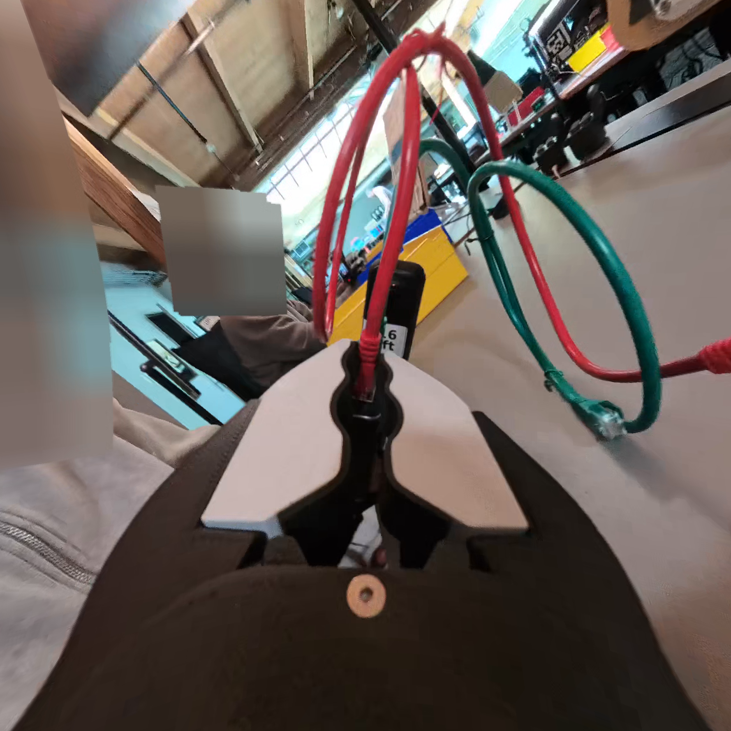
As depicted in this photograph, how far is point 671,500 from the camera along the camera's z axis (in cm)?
14.6

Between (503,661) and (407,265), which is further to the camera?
(407,265)

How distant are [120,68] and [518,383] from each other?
2673mm

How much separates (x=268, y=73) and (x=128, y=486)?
622.7 centimetres

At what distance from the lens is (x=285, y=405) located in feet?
0.312

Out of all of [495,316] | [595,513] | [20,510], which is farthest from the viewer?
[495,316]

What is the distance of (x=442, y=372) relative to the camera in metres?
0.397

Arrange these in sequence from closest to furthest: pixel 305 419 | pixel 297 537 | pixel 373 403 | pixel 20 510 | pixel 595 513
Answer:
pixel 297 537, pixel 305 419, pixel 373 403, pixel 595 513, pixel 20 510

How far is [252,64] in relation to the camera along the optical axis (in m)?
4.313

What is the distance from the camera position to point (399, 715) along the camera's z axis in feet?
0.129

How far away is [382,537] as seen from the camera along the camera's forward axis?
258 mm

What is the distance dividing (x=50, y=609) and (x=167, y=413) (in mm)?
4345

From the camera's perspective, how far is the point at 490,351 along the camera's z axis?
0.354 meters

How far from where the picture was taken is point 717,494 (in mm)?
136

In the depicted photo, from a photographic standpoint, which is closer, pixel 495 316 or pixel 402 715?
pixel 402 715

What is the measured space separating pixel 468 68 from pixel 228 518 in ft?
0.544

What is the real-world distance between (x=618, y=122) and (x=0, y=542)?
1.036 m

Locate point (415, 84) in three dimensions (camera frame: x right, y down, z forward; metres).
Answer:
(0.017, -0.096, 0.114)

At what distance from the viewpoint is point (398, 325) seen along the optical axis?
0.277 meters

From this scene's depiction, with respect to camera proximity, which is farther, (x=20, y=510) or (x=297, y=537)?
(x=20, y=510)

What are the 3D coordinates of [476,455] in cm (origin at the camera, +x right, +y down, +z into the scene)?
(2.7, 2.2, 8.0)

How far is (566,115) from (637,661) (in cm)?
267.3

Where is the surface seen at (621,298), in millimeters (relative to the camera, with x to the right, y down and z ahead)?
(89, -23, 114)
